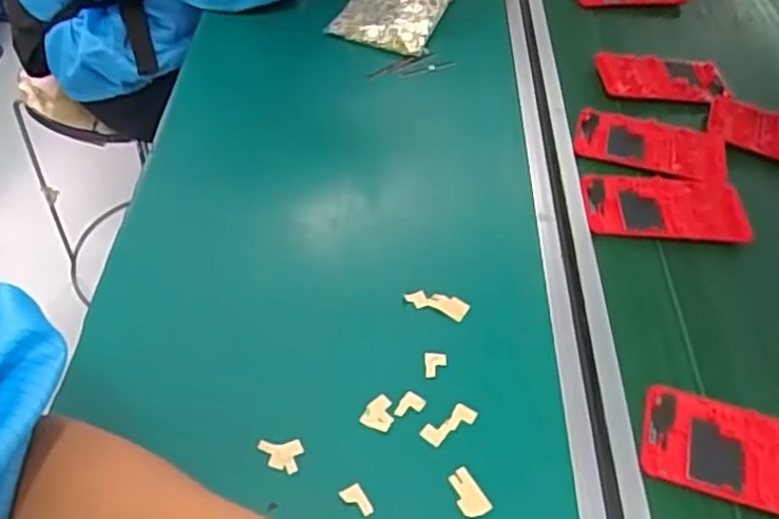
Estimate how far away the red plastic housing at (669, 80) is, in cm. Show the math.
Edge pixels: (597, 73), (726, 84)
Actual size ≈ 12.2 cm
Size in the image = sqrt((726 - 597)^2 + (84 - 73)^2) = 129 px
Focal length ≈ 710 px
Distance = focal length * actual size / size in the image = 710 * 12.2 / 129 = 67.1 cm
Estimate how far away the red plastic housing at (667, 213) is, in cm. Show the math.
Edge pixels: (583, 204), (746, 214)
Actual size ≈ 12.7 cm
Size in the image = sqrt((746 - 583)^2 + (214 - 204)^2) = 163 px
Distance = focal length * actual size / size in the image = 710 * 12.7 / 163 = 55.3 cm
